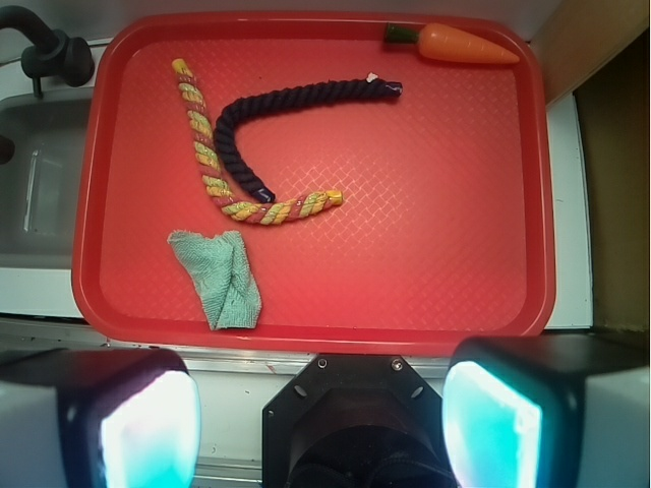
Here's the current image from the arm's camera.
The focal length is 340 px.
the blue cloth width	0.047 m.
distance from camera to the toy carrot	0.275 m.
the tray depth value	0.277 m.
